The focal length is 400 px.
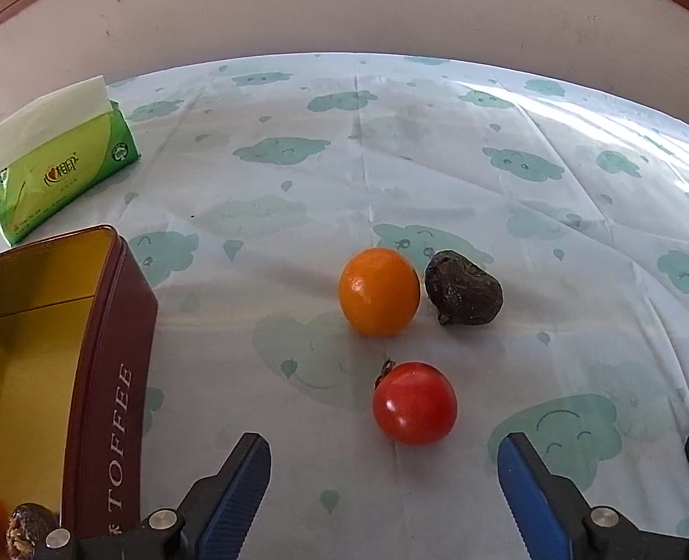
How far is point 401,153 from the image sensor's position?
280mm

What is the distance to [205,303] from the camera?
192mm

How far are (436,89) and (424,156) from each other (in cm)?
15.0

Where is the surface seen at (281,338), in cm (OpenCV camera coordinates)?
(-2.9, 2.6, 17.8)

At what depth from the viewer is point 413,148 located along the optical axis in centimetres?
28.8

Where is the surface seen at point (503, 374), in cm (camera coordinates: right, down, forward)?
(7.1, 4.1, 16.3)

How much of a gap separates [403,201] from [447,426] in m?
0.150

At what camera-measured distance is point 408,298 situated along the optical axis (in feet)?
0.520

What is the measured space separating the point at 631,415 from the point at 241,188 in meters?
0.264

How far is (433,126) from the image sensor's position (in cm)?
31.4

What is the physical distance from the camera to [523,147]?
30.1 cm

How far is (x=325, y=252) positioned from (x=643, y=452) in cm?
19.2

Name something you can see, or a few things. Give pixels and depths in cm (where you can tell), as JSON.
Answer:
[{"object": "gold toffee tin", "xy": [108, 349], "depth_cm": 13.3}, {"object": "red tomato", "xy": [415, 404], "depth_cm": 13.0}, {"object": "green tissue pack", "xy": [58, 176]}, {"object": "dark wrinkled fruit", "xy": [464, 289], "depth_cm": 16.3}]

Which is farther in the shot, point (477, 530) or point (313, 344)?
point (313, 344)

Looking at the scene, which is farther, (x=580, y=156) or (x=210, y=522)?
(x=580, y=156)

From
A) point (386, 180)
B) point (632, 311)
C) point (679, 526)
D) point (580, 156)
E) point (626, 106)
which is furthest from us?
point (626, 106)

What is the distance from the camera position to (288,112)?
0.331 meters

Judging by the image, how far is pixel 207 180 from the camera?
0.264 metres
